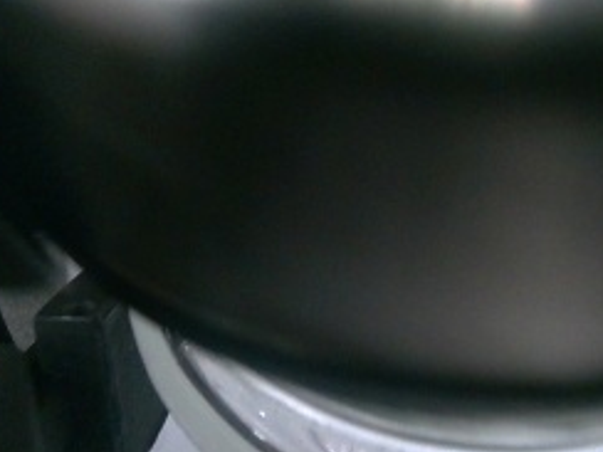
Weighing the surface at x=8, y=450 against the surface at x=159, y=379 for camera distance, the nearer is the surface at x=8, y=450.
The surface at x=80, y=413 has a depth from the camera of 7.3 centimeters.
The photo places the surface at x=102, y=393 at a depth of 7.2 centimeters.
The surface at x=206, y=440 and the surface at x=164, y=364 sit about 1.2 centimeters from each other.
The surface at x=164, y=364 is at a depth of 7.6 centimeters.
Seen from the camera, the surface at x=206, y=440 lies at a depth of 7.5 centimeters.
